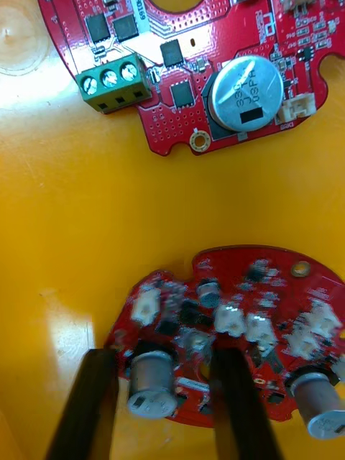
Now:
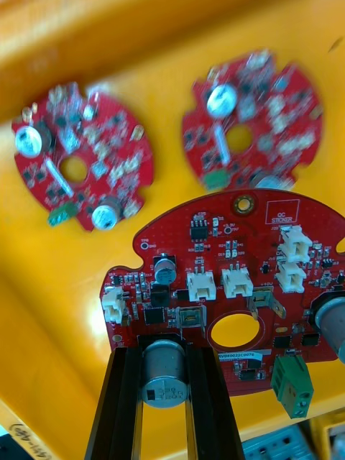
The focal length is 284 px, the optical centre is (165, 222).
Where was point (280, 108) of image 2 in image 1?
out of view
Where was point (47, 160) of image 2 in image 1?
out of view
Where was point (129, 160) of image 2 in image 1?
out of view
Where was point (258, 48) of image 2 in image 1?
out of view
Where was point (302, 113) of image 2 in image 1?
out of view
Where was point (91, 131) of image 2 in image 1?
out of view
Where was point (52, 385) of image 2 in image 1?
out of view
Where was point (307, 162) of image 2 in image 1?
out of view
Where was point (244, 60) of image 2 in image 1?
out of view
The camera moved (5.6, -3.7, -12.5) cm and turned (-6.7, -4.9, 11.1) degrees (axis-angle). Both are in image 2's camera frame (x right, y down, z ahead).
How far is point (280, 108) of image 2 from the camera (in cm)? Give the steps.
Match in image 1: out of view, so can't triangulate
Depth ~ 17.6 cm
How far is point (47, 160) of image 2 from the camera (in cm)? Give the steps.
Match in image 1: out of view, so can't triangulate
Depth ~ 18.4 cm
